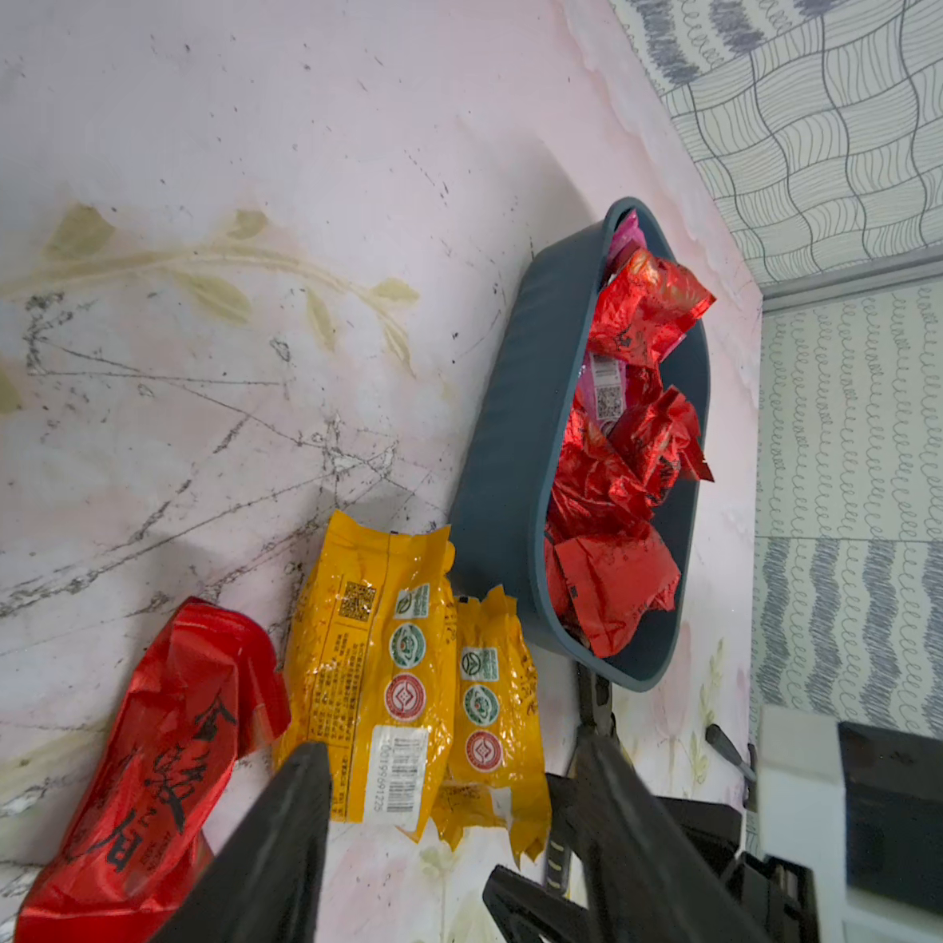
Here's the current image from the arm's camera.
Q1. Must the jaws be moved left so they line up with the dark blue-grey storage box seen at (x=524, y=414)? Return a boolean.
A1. false

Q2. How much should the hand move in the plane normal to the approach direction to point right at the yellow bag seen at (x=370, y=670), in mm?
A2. 31mm left, then 63mm down

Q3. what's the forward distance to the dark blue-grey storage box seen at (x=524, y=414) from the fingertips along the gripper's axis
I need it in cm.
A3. 18.3cm

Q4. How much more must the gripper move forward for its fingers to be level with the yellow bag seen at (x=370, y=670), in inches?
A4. 3.2in

